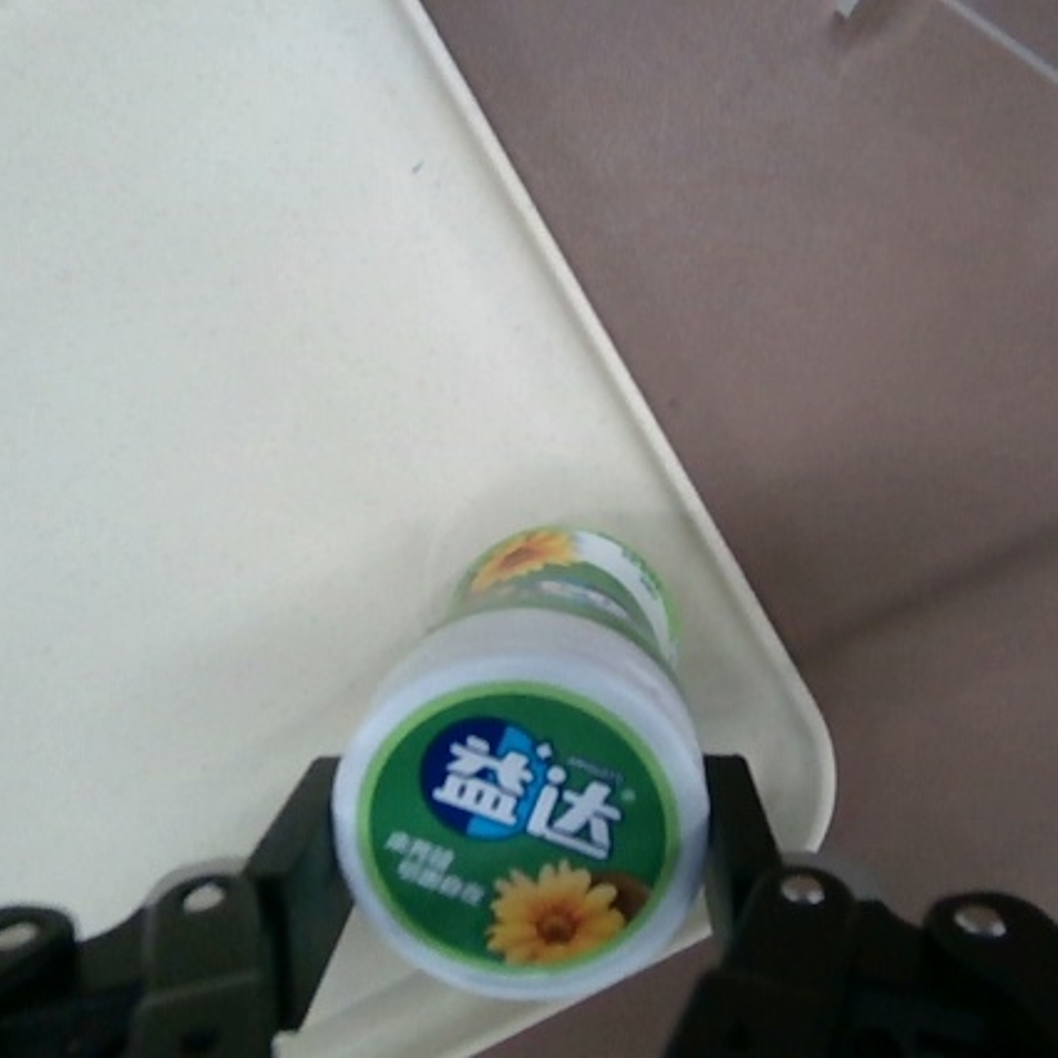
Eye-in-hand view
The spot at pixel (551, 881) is eighty-five millimetres above the table.
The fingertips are sixty-six millimetres off the table.
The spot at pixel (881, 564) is zero millimetres above the table.
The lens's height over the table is two hundred sixteen millimetres.
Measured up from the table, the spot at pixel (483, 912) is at eighty-five millimetres.
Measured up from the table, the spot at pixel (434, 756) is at eighty-six millimetres.
